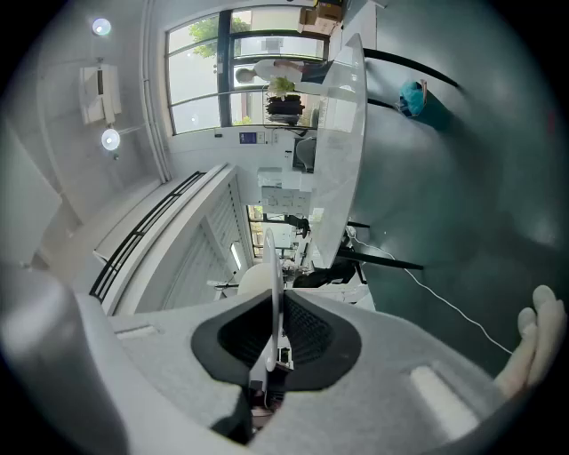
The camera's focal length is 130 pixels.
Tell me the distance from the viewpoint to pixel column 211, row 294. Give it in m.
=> I'd say 2.980 m.
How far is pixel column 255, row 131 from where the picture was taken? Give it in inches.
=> Roughly 117.5 in from the viewpoint.
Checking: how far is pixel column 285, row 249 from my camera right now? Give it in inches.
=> The camera is 253.7 in from pixel column 285, row 249.
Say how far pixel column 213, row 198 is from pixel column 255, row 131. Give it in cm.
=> That's roughly 203.8 cm.
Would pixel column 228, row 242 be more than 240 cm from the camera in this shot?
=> yes
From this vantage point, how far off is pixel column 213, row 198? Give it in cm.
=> 255.3 cm.
